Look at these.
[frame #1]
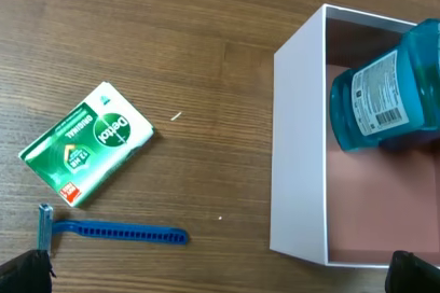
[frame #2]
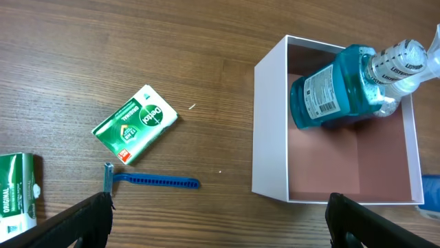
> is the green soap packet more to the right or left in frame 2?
Left
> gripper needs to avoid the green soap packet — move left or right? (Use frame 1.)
Right
